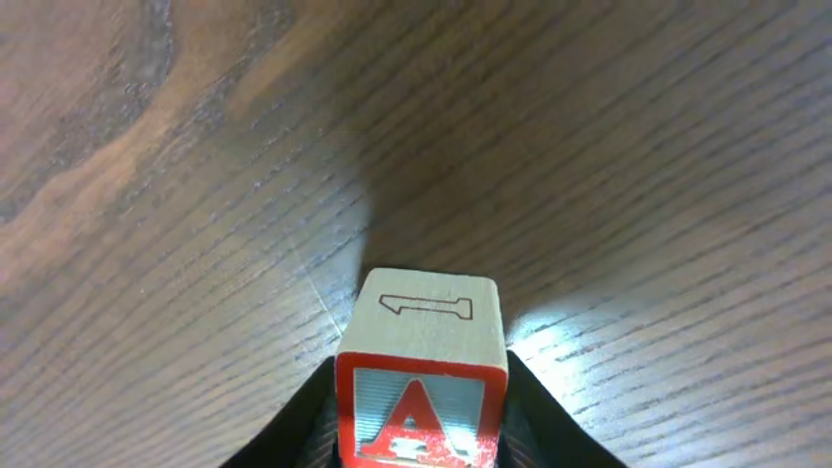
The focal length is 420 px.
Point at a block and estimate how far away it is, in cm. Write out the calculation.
Pixel: (420, 358)
Opposite edges: (336, 367), (506, 367)
Apparent size = 506 - 336 = 170 px
Actual size: about 3.0 cm
Depth = focal length * actual size / apparent size = 420 * 3.0 / 170 = 7.4 cm
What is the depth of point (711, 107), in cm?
7.4
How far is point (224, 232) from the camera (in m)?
0.10
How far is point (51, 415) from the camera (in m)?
0.14
